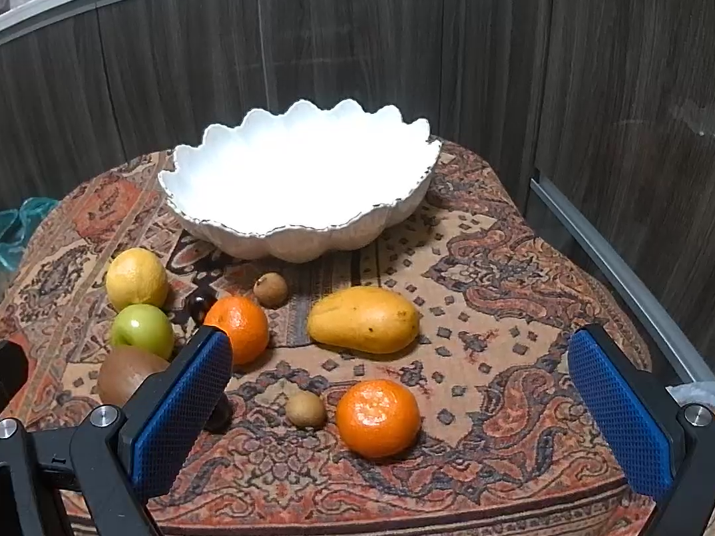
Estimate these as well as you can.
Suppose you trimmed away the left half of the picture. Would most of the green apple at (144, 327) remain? no
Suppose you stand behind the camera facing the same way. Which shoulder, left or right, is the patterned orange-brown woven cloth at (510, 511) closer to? right
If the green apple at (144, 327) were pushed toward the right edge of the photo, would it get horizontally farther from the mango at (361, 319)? no
